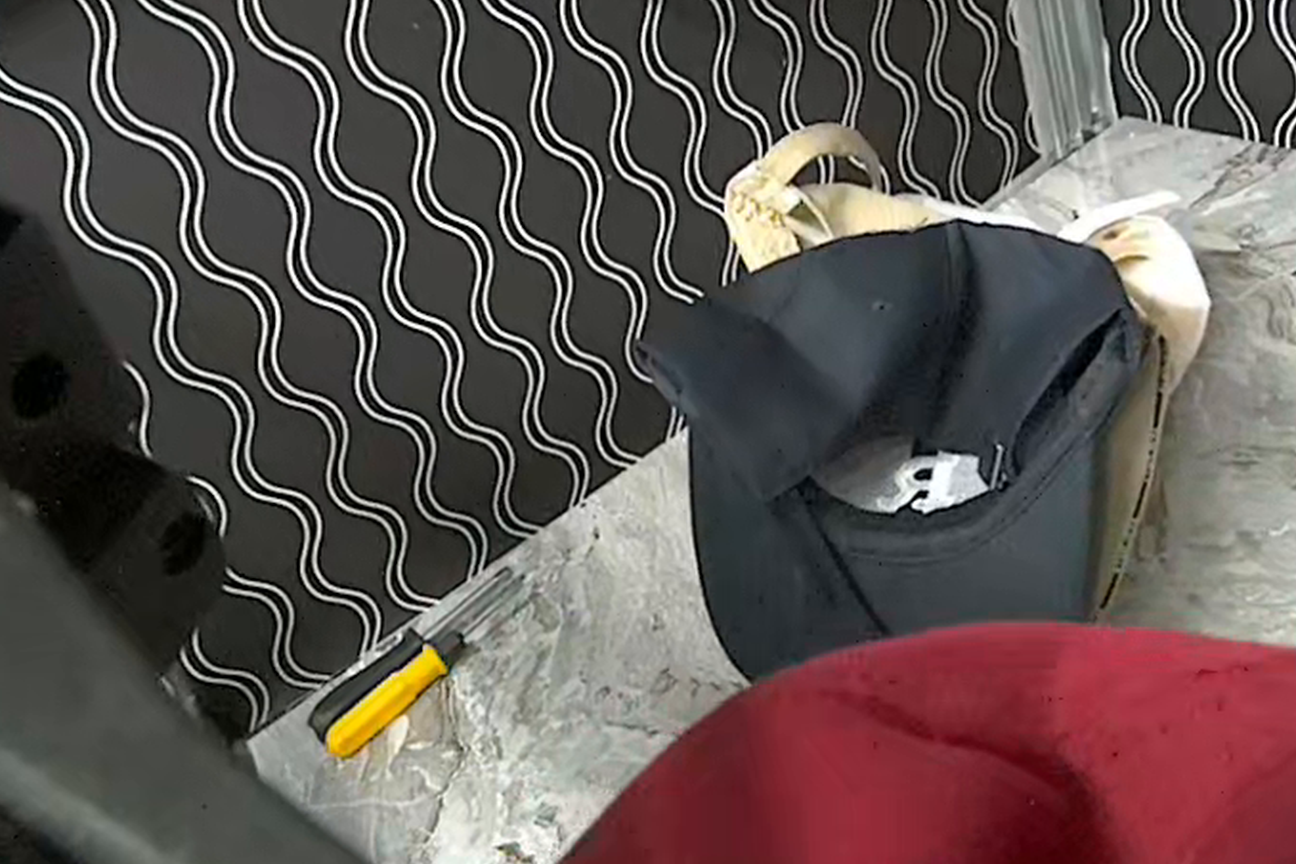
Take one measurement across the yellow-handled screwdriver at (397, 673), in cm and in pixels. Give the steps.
Actual size: about 13.8 cm
Edges: (322, 740), (511, 574)
Apparent size = sqrt((511 - 322)^2 + (740 - 574)^2) = 252 px
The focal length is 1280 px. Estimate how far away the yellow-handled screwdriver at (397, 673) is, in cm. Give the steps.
Distance = focal length * actual size / apparent size = 1280 * 13.8 / 252 = 70.1 cm
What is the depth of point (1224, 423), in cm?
64.0
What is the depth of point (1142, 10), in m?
0.878
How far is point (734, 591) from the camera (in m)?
0.585
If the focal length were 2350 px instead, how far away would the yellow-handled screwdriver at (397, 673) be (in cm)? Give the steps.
Distance = focal length * actual size / apparent size = 2350 * 13.8 / 252 = 128.7 cm
